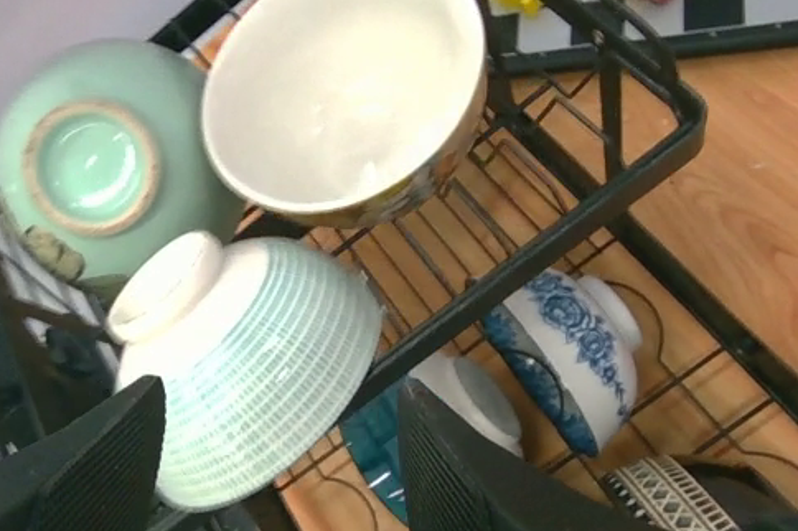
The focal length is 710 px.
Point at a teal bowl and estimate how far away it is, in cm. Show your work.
Location: (106, 183)
Edge pixels: (4, 216), (199, 120)
Size in the image = √((199 − 4)² + (216 − 120)²) = 217 px
Actual size ≈ 9.2 cm
Distance = focal length × actual size ÷ size in the image = 710 × 9.2 ÷ 217 = 30.1 cm
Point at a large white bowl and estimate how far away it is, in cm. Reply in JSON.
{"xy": [345, 81], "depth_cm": 30.2}
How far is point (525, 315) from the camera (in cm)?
35.1
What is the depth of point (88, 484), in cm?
10.0
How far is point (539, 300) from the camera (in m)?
0.355
